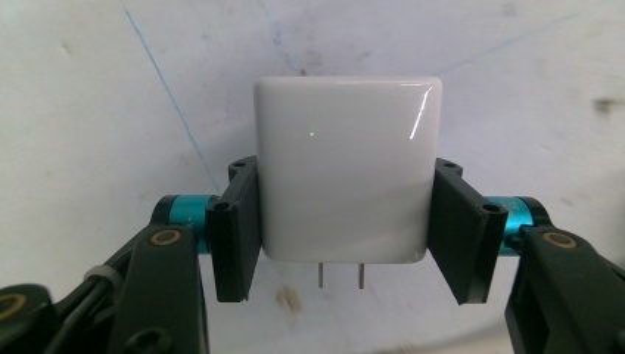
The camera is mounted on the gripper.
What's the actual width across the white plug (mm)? 49
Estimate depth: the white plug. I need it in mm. 84
